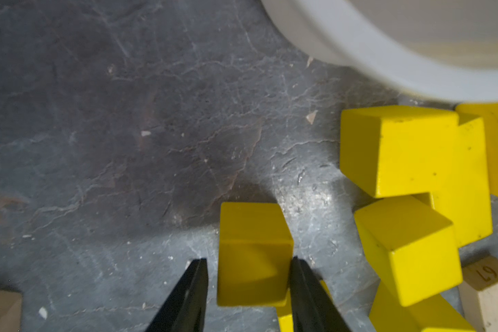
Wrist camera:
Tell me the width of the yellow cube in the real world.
around 2.8 cm

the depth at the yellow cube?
around 9.5 cm

